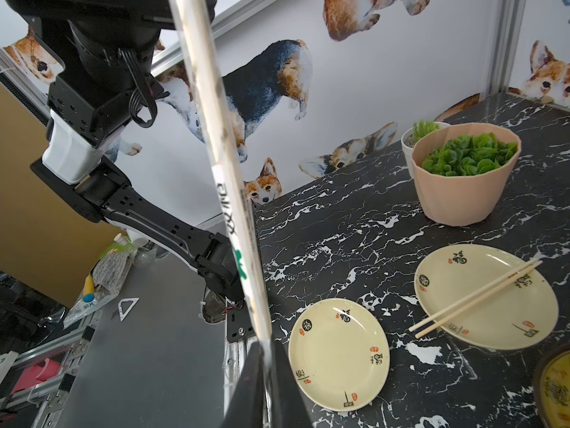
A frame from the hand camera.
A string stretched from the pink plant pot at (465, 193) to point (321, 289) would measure 0.27 meters.
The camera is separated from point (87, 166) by 0.27 meters.
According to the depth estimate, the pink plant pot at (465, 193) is 0.38 meters from the camera.
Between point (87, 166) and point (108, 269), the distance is 0.54 meters.
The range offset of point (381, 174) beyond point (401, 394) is 0.29 meters.
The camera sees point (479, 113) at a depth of 0.62 meters.
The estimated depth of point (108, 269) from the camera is 0.67 meters.
